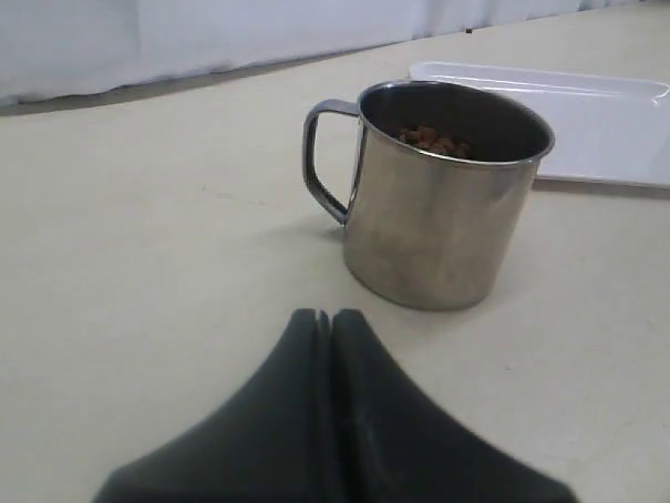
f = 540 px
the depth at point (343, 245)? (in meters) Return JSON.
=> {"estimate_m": 0.267}
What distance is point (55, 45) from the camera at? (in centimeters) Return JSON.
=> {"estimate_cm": 34.9}
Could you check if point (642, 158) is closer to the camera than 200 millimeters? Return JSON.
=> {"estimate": false}
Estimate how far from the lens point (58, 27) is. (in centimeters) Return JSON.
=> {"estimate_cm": 34.4}
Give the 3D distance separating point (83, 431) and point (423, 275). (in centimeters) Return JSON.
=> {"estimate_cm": 13.8}
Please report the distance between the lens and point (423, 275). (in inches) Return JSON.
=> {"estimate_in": 9.1}
